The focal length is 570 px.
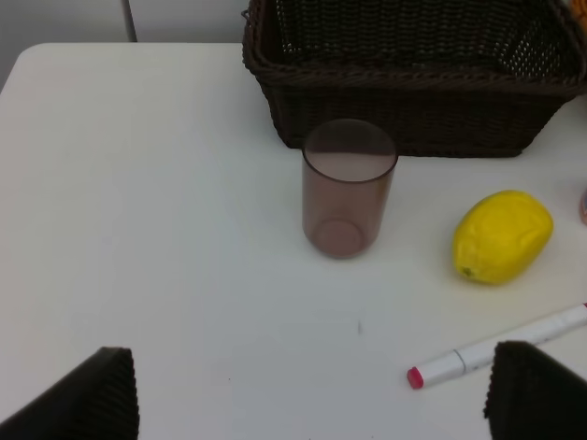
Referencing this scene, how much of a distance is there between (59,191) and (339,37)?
12.80 inches

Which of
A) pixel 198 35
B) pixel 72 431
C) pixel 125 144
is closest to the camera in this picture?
pixel 72 431

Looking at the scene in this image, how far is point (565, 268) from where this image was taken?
45.3 centimetres

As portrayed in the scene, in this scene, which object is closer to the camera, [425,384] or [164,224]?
[425,384]

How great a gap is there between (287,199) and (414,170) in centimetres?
12.4

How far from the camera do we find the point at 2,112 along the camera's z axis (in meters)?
0.566

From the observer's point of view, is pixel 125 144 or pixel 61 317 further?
pixel 125 144

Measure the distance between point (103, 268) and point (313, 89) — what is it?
0.220m

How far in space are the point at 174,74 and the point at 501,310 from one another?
0.407m

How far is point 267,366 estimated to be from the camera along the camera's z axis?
39.3 cm

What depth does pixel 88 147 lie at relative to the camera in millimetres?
536

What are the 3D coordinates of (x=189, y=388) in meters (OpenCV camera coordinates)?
(-0.070, 0.113, 0.382)

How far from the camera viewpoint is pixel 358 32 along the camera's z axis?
605 millimetres

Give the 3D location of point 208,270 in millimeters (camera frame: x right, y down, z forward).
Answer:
(-67, 40, 446)

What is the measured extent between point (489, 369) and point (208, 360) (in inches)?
7.67

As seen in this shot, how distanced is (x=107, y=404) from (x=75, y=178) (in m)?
0.439

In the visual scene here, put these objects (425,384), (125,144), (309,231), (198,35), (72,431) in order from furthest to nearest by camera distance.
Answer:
(198,35)
(125,144)
(309,231)
(425,384)
(72,431)

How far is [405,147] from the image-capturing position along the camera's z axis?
0.525 m

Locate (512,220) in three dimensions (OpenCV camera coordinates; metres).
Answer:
(0.159, 0.001, 0.412)

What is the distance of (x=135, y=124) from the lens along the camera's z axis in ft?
1.831

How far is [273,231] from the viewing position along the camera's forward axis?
0.474m

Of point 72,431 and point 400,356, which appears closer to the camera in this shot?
point 72,431

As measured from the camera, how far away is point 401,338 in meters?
0.409
